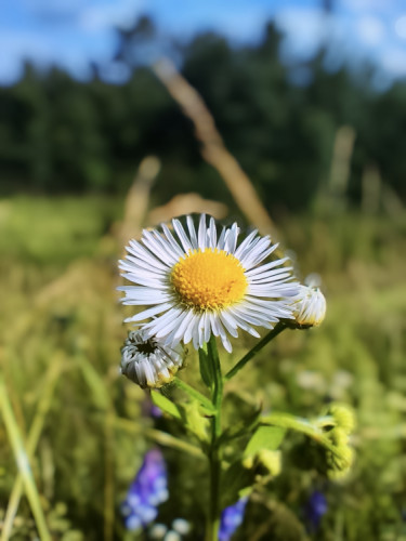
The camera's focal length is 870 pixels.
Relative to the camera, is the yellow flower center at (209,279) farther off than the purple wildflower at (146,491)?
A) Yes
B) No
B

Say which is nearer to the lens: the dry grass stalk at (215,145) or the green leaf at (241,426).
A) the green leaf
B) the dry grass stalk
A

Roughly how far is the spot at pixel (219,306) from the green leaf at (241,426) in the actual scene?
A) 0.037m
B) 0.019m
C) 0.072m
B

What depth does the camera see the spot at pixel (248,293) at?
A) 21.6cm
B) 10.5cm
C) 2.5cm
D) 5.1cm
B

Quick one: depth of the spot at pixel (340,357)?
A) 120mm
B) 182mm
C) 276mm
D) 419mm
C

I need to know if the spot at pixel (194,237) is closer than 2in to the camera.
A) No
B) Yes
A

